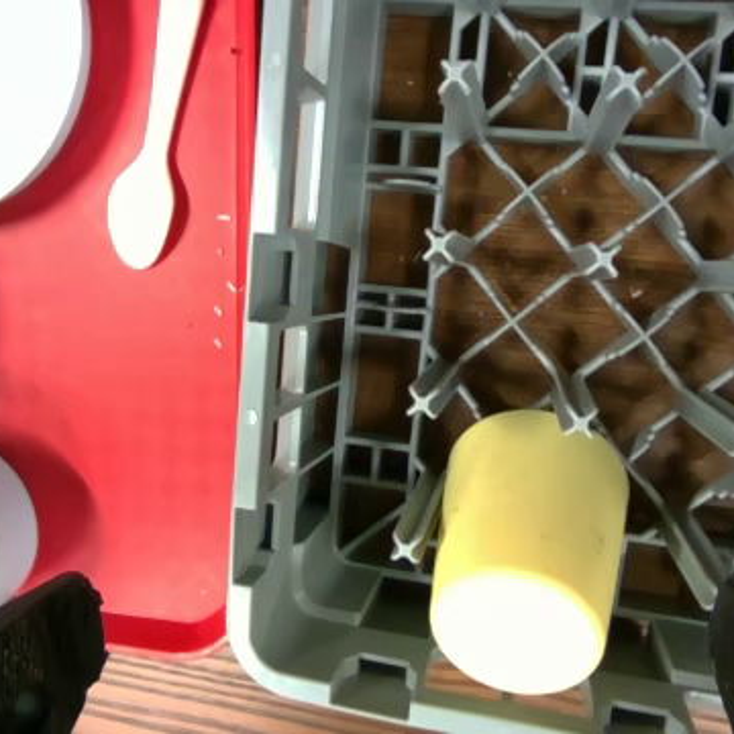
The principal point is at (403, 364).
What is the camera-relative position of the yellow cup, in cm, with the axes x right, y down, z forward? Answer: 4.4, 4.7, 21.9
